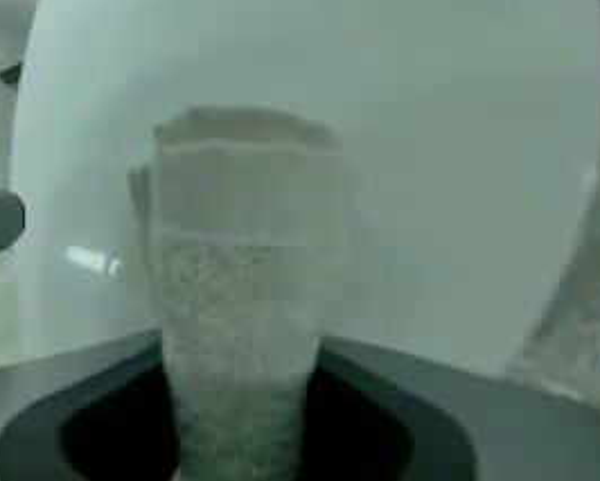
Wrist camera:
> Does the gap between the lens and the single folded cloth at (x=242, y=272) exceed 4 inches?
no
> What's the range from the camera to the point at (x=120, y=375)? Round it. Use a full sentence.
The point at (x=120, y=375) lies at roughly 3 inches from the camera.
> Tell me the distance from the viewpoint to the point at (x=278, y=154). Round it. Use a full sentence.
The point at (x=278, y=154) appears at a camera distance of 3 inches.
